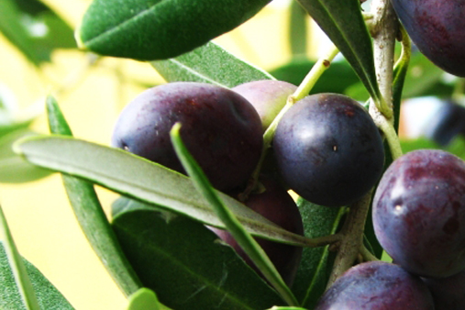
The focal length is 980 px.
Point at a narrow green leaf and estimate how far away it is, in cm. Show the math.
Position in the image: (140, 182)
Opposite edges: (19, 141), (305, 240)
Size in pixels = √((305 − 19)² + (240 − 141)²) = 303 px
Physical size ≈ 4.2 cm
Distance from the camera = focal length × physical size / size in pixels = 980 × 4.2 / 303 = 13.6 cm
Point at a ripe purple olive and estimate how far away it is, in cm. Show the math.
Position in the image: (200, 130)
Opposite edges: (121, 112), (262, 145)
Size in pixels = √((262 − 121)² + (145 − 112)²) = 145 px
Physical size ≈ 2.2 cm
Distance from the camera = focal length × physical size / size in pixels = 980 × 2.2 / 145 = 14.9 cm
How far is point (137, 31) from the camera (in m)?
0.143
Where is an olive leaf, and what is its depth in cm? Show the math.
Position in the image: (93, 215)
Opposite edges: (47, 98), (127, 294)
Size in pixels = √((127 − 47)² + (294 − 98)²) = 212 px
Physical size ≈ 3.1 cm
Distance from the camera = focal length × physical size / size in pixels = 980 × 3.1 / 212 = 14.3 cm
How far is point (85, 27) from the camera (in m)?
0.141
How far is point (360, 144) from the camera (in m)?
0.150
